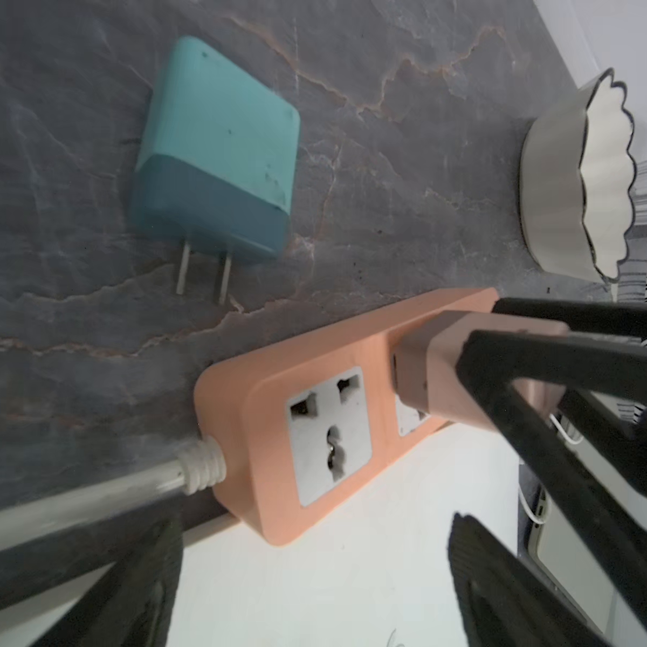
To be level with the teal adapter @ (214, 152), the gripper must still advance 4 cm.
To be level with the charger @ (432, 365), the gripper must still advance 4 cm.
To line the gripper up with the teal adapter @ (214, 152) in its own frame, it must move 8 cm up.
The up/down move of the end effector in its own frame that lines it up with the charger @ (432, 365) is 2 cm up.
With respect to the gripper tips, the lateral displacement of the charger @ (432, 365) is 4 cm to the right.
